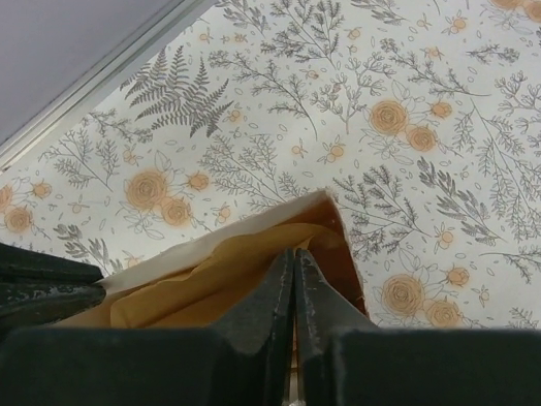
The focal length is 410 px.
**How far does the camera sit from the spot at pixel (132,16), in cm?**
51.6 centimeters.

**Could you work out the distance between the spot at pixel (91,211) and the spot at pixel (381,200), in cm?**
30.2 centimeters.

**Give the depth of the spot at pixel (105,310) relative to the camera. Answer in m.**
0.171 meters.

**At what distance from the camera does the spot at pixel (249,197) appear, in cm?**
41.8 centimeters.

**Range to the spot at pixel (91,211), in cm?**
43.7 centimeters.

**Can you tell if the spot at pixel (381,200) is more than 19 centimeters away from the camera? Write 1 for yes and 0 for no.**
1

